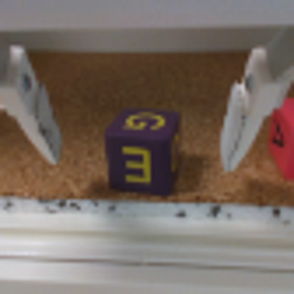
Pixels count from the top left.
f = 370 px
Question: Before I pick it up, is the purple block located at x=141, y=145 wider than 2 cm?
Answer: yes

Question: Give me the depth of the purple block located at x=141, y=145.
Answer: 19.0 cm

